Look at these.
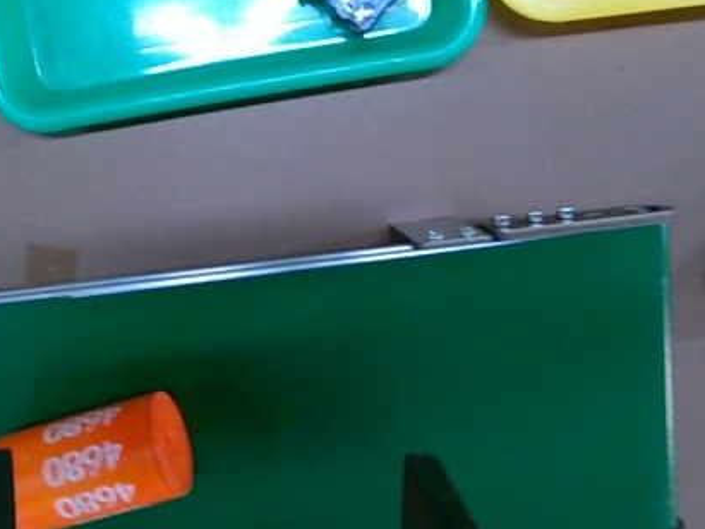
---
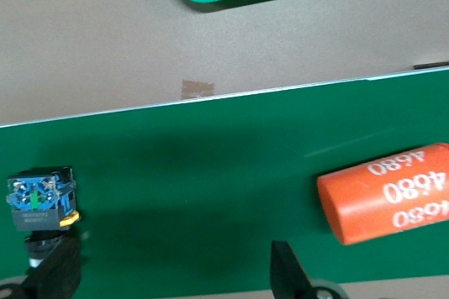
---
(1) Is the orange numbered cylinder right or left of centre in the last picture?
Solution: right
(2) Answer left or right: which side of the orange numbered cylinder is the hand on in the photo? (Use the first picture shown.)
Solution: right
